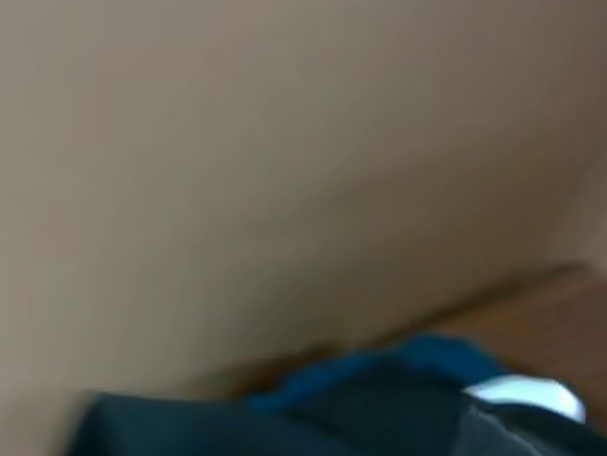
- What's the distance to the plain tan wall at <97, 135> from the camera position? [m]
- The camera sees the plain tan wall at <97, 135> at a depth of 0.210 metres.
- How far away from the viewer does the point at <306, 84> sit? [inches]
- In this image, the depth of the point at <306, 84> is roughly 9.9 inches.
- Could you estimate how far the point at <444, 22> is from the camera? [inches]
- The distance between the lens and the point at <444, 22> is 10.8 inches.
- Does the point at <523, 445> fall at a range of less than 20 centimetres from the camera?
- Yes
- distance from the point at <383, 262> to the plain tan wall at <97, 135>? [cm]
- The Euclidean distance from the point at <383, 262> to the plain tan wall at <97, 135> measures 22.6 centimetres.
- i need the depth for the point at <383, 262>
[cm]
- The distance from the camera to the point at <383, 262> is 38.0 centimetres.
